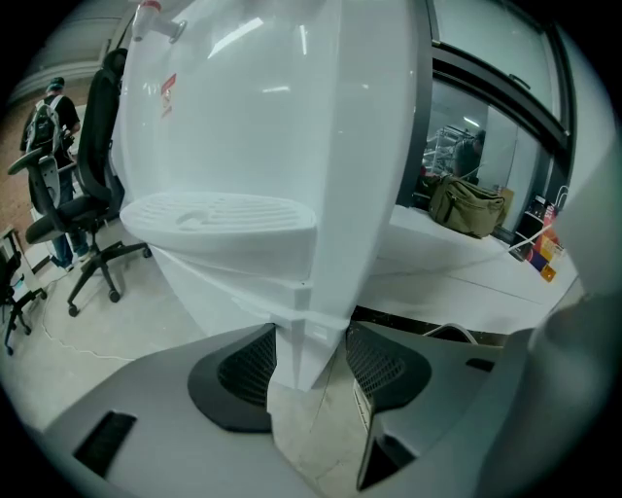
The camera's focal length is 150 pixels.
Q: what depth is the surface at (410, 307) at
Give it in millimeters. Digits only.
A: 395
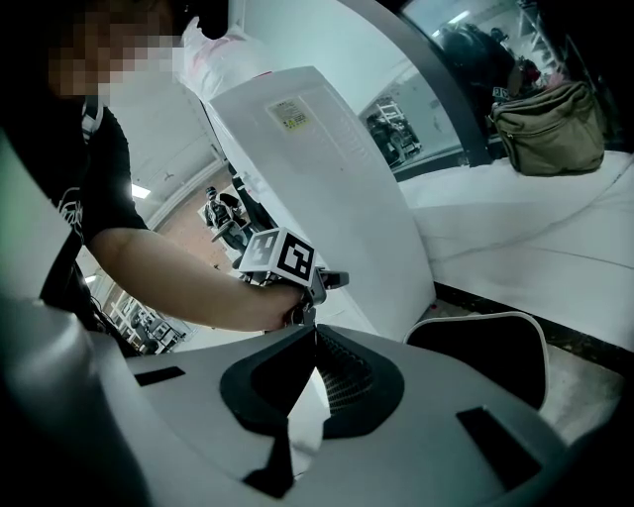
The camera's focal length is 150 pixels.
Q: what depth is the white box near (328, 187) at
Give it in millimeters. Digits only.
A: 279
